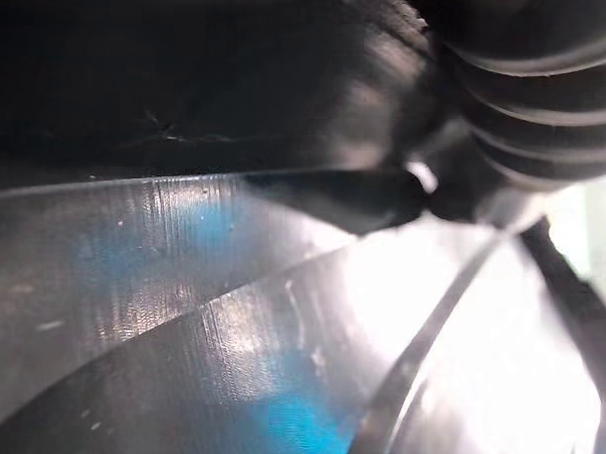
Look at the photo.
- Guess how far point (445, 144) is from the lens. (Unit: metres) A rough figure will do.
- Point (445, 144) lies at roughly 0.13 metres from the camera.
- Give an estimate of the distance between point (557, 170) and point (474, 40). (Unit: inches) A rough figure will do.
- The estimated distance from point (474, 40) to point (557, 170) is 2 inches.
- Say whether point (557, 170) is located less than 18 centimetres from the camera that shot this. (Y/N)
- Y.
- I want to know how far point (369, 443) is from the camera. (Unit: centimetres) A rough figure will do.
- Point (369, 443) has a depth from the camera of 8 centimetres.
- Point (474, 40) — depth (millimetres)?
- In camera coordinates, point (474, 40) has a depth of 61 millimetres.
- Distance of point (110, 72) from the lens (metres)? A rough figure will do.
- The camera is separated from point (110, 72) by 0.07 metres.
